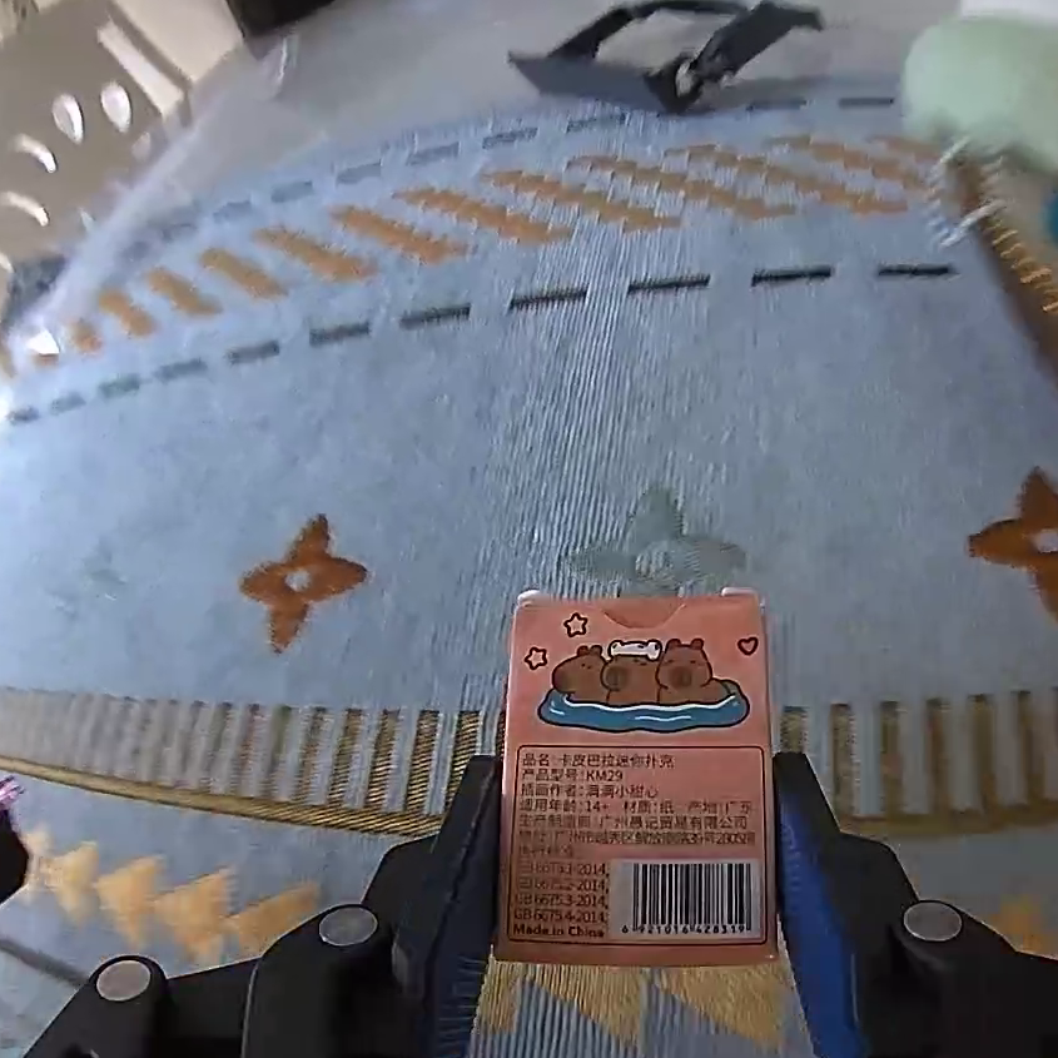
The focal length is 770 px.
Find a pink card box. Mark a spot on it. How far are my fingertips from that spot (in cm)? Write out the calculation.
Where the fingertips would meet: at (635, 792), depth ≈ 12.9 cm
Pink card box: at (636, 770), depth ≈ 10.7 cm
Ahead = object depth - fingertip depth = 10.7 - 12.9 = -2.2 cm
Right of the fingertips ≈ 0.0 cm
Down from the fingertips ≈ -0.9 cm
Total distance = sqrt(ahead^2 + right^2 + down^2) = sqrt((-2.2)^2 + 0.0^2 + (-0.9)^2) = 2.4 cm
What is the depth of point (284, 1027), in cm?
6.0
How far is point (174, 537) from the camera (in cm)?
22.3
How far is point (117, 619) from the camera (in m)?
0.212
